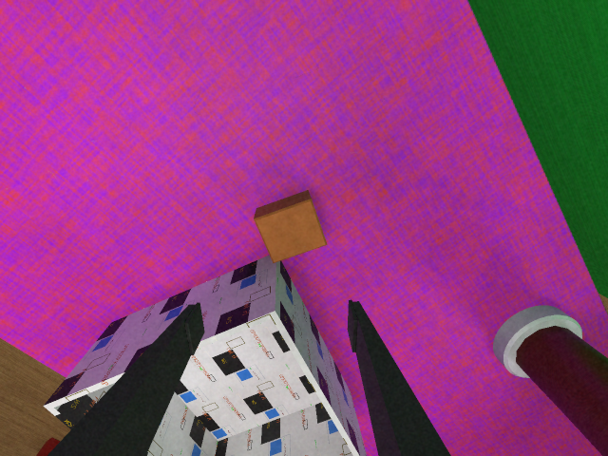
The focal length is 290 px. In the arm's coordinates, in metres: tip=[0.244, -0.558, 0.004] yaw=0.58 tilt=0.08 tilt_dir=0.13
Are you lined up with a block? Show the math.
Block: at (290, 226)
Going straight down, the gripper lands at: (277, 236)
Offset right in the image ≈ 0.011 m
Offset up in the image ≈ 0.008 m
Image right, in the arm's axes = (cos(yaw), sin(yaw)) = (cos(0.58), sin(0.58)) = (0.836, 0.548)
Image up, in the arm's axes = (-sin(yaw), cos(yaw)) = (-0.548, 0.836)
Move = offset right × image right + offset up × image up = 0.011 × (0.836, 0.548) + 0.008 × (-0.548, 0.836) = (0.005, 0.013) m
New position = tip + move = (0.244, -0.558) + (0.005, 0.013) = (0.249, -0.545) m
Length of the move = √(0.005² + 0.013²) = 0.014 m
Lined up (within 0.02 m)? 0.014 < 0.02, so yes
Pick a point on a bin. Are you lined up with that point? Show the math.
Bin: at (232, 373)
Going straight down, the gripper lands at: (277, 236)
Offset right in the image ≈ -0.059 m
Offset up in the image ≈ -0.174 m
Image right, in the arm's axes = (cos(yaw), sin(yaw)) = (cos(0.58), sin(0.58)) = (0.836, 0.548)
Image up, in the arm's axes = (-sin(yaw), cos(yaw)) = (-0.548, 0.836)
Move = offset right × image right + offset up × image up = -0.059 × (0.836, 0.548) + (-0.174) × (-0.548, 0.836) = (0.046, -0.178) m
New position = tip + move = (0.244, -0.558) + (0.046, -0.178) = (0.290, -0.736) m
Length of the move = √(0.046² + (-0.178)²) = 0.184 m
Lined up (within 0.02 m)? 0.184 ≥ 0.02, so no
